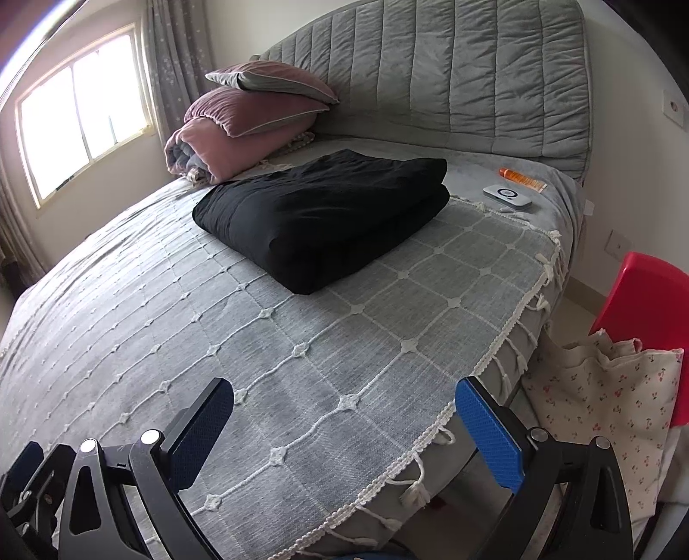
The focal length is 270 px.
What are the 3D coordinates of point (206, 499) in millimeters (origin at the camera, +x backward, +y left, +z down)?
(-144, 109, 155)

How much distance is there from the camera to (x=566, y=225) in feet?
1.20

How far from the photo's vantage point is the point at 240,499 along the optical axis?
0.15 m

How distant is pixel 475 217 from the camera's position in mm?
380

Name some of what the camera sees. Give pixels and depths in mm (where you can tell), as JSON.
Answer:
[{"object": "pink pillows", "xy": [254, 112], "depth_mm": 677}, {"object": "black garment", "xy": [327, 219], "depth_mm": 269}, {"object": "headboard", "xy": [474, 77]}, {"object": "floral cloth", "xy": [602, 396]}, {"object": "orange tube", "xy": [520, 178], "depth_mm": 488}, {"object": "red stool", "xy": [646, 293]}]

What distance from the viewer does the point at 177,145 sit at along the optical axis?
849 mm

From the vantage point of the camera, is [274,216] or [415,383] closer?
[415,383]

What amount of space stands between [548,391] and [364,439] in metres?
0.29

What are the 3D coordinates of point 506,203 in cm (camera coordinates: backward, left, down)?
(-40.7, -30.0, -18.5)

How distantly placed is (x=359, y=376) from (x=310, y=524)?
128mm

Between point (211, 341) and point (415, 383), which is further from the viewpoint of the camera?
point (211, 341)

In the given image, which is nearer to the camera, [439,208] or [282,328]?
[282,328]

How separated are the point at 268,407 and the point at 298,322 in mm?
96

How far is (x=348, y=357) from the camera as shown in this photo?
0.760 ft

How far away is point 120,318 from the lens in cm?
32.8

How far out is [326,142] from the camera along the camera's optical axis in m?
0.94

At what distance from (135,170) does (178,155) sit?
1.36 metres

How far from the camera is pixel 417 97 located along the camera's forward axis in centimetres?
62.1
